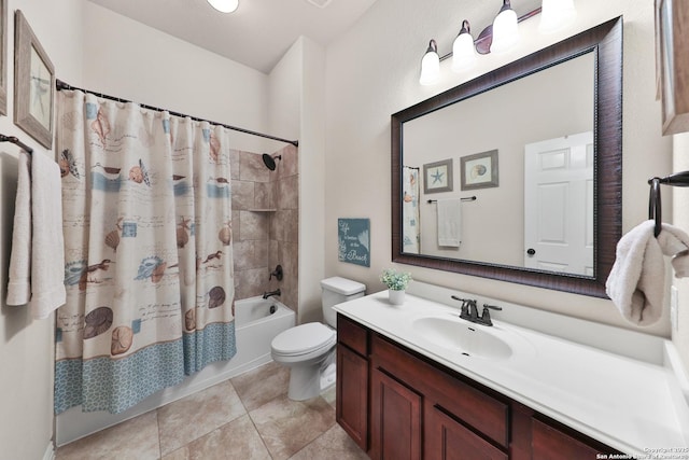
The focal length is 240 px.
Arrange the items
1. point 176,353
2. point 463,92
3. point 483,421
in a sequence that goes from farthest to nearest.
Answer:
point 176,353 → point 463,92 → point 483,421

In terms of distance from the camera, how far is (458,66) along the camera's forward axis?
1288 mm

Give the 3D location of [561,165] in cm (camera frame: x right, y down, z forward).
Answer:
(93, -28, 104)

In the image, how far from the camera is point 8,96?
88 cm

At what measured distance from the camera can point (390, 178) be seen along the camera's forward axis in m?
1.73

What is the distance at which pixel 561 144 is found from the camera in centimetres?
103

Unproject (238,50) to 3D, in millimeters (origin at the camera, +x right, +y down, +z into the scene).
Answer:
(-1032, -1750, 2357)

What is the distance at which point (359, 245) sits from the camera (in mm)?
1973

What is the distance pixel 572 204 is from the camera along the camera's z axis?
100 cm

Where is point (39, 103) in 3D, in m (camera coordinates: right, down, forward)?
(-1.41, -0.58, 1.12)

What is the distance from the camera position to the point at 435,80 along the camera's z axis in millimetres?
1411

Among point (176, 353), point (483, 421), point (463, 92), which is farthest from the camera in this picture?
point (176, 353)

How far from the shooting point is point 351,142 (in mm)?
2039

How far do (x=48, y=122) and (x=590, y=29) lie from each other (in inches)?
98.2

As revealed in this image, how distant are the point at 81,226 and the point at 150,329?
0.75 meters

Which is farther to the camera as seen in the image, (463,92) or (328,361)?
(328,361)

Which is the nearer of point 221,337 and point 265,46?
point 221,337

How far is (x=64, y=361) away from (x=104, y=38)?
235cm

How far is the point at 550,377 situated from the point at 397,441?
2.18 ft

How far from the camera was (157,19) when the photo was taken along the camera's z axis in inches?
79.7

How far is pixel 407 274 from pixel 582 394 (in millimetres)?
873

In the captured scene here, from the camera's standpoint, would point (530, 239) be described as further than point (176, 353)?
No

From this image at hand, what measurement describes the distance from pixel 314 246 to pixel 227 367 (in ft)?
4.02
